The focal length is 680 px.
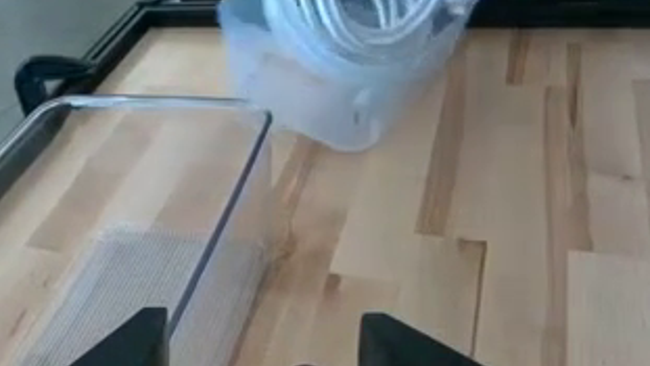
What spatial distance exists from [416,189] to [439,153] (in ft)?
0.14

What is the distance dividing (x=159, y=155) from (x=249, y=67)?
10.0 cm

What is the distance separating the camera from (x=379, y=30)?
48.6 cm

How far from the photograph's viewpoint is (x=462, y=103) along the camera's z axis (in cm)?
55.0

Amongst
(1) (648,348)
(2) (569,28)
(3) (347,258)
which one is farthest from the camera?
(2) (569,28)

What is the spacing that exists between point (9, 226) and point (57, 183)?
0.06 meters

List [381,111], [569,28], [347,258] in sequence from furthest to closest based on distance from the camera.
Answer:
[569,28] → [381,111] → [347,258]

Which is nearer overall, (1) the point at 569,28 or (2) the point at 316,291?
(2) the point at 316,291

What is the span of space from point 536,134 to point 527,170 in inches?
1.67

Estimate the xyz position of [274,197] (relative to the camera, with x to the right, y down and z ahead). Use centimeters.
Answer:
(-3.7, 1.1, 47.6)

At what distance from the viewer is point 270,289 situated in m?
0.41

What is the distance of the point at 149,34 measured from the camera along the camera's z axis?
2.289ft

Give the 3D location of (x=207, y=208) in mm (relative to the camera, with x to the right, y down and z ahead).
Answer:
(-84, 18, 472)

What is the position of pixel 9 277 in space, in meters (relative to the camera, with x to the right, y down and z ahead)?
(-0.213, 0.063, 0.427)

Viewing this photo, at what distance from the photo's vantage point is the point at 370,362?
0.10m

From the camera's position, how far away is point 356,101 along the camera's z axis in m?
0.49

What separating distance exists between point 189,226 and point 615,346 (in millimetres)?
260

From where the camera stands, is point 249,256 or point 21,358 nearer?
point 21,358

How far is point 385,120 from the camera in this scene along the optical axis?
0.53 metres

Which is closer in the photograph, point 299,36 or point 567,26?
point 299,36

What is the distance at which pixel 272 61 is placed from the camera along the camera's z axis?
0.50 meters

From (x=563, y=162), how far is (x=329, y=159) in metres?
0.15

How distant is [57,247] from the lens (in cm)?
44.9
